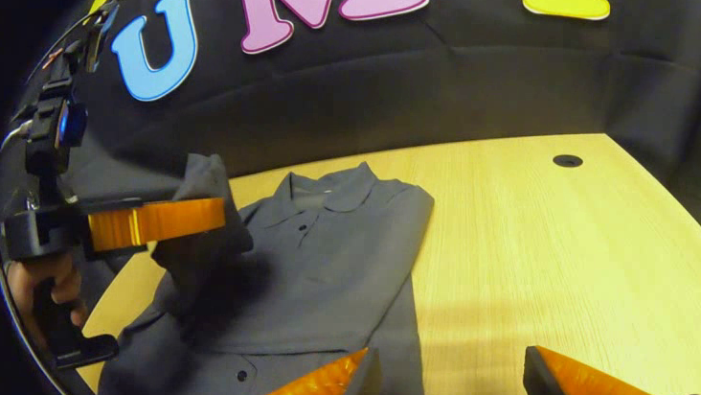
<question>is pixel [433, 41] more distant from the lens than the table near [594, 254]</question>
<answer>yep</answer>
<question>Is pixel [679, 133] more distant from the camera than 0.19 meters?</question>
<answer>yep</answer>
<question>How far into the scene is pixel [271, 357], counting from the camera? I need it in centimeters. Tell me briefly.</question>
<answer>From where the picture was taken, pixel [271, 357] is about 28 centimeters away.</answer>
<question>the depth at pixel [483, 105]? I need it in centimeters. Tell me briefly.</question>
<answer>Looking through the camera, pixel [483, 105] is about 54 centimeters away.</answer>
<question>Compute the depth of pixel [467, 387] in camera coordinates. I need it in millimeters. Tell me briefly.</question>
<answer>From the lens, pixel [467, 387] is about 186 millimeters away.</answer>
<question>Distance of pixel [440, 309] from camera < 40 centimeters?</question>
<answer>yep</answer>
